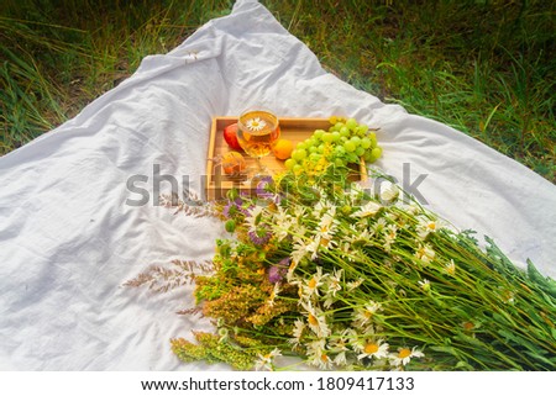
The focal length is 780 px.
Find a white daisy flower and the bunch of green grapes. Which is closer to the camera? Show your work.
White daisy flower: at (404, 355), depth ≈ 114.9 cm
Bunch of green grapes: at (335, 147), depth ≈ 149.3 cm
Compare the depths: 114.9 < 149.3
Closer: white daisy flower
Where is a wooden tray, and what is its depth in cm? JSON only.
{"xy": [268, 162], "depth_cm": 155.8}
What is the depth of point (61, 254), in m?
1.335
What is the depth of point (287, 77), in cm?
171.9
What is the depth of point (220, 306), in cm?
121.5
